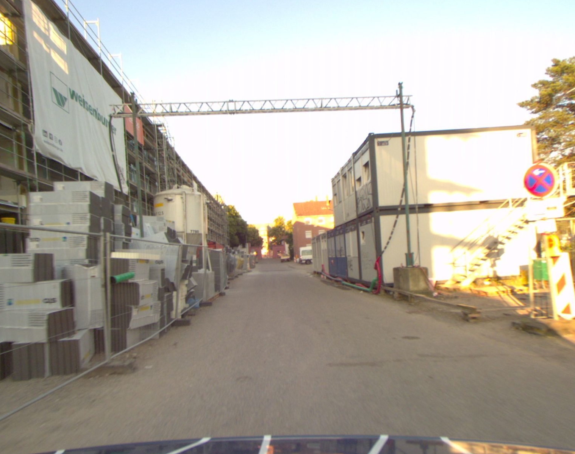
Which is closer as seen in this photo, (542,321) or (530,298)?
(542,321)

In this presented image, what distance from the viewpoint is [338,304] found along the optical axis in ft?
38.2

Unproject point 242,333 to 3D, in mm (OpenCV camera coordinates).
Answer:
(-1020, 2405, 7480)

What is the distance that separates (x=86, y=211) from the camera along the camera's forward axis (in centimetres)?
590

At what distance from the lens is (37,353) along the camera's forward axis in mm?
4192

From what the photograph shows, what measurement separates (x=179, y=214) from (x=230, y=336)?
360 inches

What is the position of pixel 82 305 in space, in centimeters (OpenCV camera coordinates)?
(-318, 121, 506)

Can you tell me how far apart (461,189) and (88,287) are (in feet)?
40.9

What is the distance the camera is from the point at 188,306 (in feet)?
34.7

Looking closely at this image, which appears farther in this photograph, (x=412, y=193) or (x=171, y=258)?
(x=412, y=193)

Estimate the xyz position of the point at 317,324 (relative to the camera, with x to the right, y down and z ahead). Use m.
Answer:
(0.72, 2.40, 8.26)

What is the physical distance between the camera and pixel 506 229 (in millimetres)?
13099

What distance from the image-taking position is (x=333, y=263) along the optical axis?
2088 centimetres

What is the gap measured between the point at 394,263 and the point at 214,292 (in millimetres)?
6856

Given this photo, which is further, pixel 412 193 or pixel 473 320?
pixel 412 193

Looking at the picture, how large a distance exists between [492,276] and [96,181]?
1815 cm

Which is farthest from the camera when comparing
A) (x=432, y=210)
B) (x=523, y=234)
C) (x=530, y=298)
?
(x=432, y=210)

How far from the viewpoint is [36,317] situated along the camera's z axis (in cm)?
446

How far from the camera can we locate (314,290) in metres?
16.4

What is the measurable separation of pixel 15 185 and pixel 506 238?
18.2 meters

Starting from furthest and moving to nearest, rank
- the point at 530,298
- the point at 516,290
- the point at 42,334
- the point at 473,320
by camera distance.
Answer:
the point at 516,290, the point at 530,298, the point at 473,320, the point at 42,334

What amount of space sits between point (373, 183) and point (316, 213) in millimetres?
60796

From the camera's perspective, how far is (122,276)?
5.43 metres
